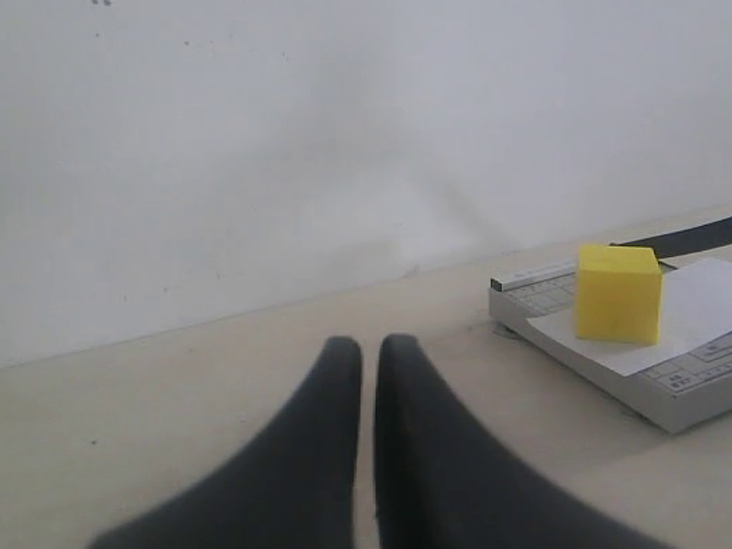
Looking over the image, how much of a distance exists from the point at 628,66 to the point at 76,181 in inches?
24.78

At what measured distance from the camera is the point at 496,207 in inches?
31.23

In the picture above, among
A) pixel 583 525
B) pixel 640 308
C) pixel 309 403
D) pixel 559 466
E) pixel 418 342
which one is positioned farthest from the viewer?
pixel 418 342

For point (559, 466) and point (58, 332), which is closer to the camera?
point (559, 466)

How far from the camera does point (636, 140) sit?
0.838m

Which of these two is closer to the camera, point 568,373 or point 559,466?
point 559,466

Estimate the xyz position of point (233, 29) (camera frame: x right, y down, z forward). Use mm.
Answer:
(-124, -231, 625)

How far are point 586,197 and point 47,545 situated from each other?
672 millimetres

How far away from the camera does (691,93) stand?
33.32 inches

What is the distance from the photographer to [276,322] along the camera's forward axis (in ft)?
2.346

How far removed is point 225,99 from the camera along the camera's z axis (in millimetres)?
642

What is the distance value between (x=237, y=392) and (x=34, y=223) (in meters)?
0.242

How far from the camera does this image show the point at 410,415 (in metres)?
0.087

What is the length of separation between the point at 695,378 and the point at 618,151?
0.420 metres

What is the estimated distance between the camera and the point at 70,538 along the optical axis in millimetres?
447

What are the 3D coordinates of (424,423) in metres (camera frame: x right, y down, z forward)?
(0.007, 0.019, 0.085)

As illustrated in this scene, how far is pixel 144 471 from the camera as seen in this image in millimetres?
503

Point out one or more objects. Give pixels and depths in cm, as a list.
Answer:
- cube (617, 292): 53.2 cm
